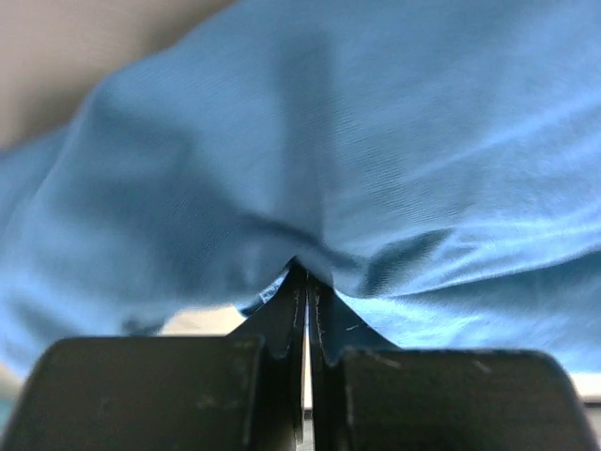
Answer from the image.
- Is the blue cloth near (401, 146) less than 9 cm away from the gripper tips or not? Answer in JSON.
- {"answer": true}
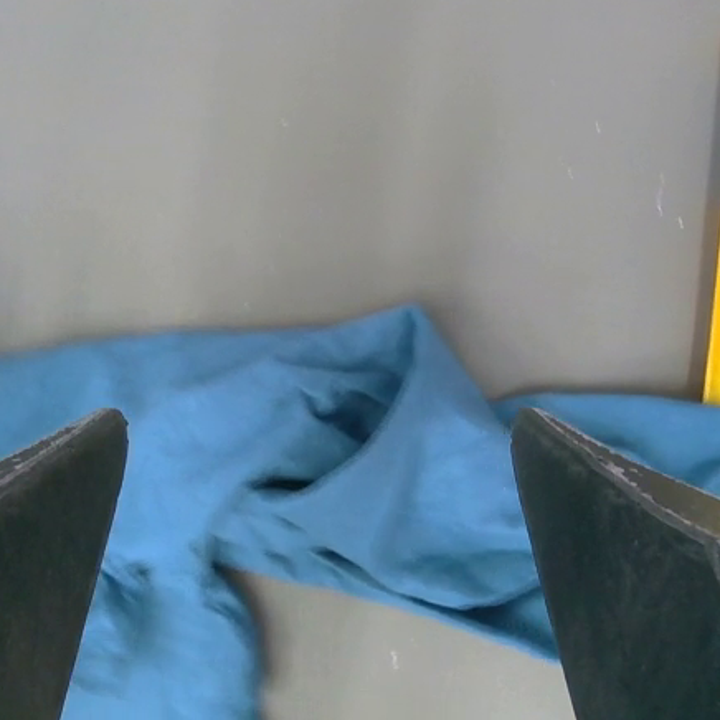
- Is the blue cloth near (336, 456) less than 8.7 cm away from the gripper tips or not? Answer in JSON.
- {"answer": false}
